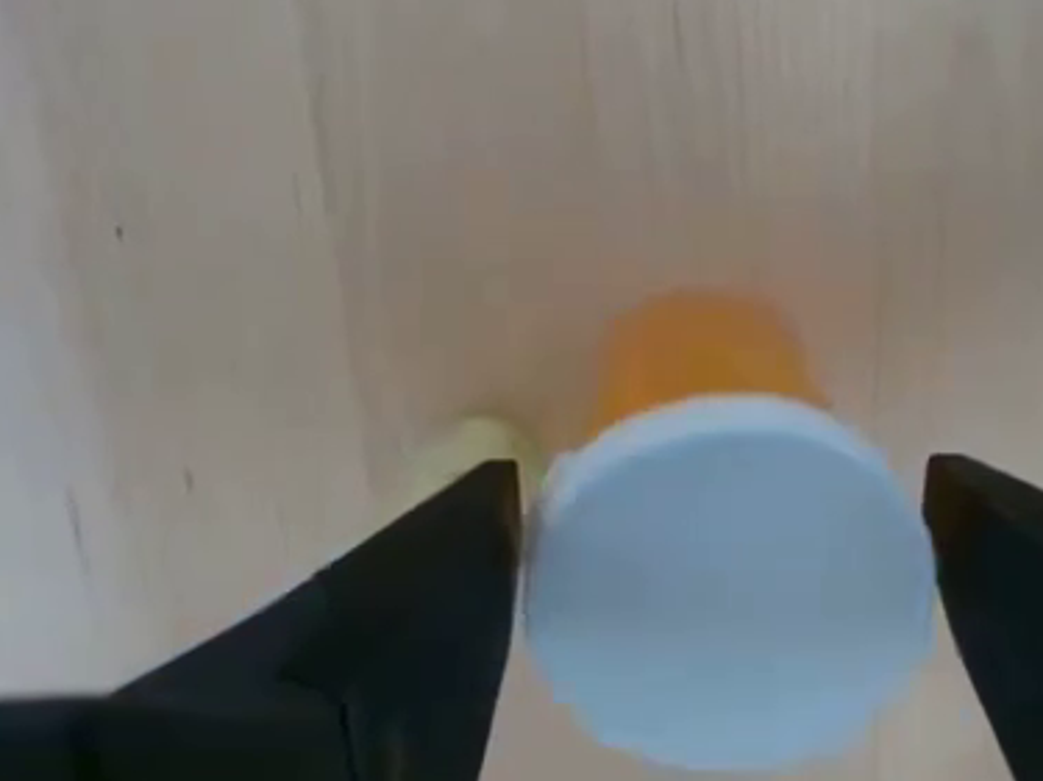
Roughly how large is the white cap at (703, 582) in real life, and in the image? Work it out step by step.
Real size: about 4.1 cm
Endpoints: (527, 582), (935, 582)
Size in pixels = 935 - 527 = 408 px
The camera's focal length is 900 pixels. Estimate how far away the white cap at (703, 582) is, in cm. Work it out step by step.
Distance from the camera = focal length * real size / size in pixels = 900 * 4.1 / 408 = 9.0 cm
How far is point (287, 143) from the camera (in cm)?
14.8
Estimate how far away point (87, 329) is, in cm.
15.8
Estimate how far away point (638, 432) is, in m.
0.09
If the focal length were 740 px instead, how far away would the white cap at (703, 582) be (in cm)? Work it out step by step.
Distance from the camera = focal length * real size / size in pixels = 740 * 4.1 / 408 = 7.4 cm
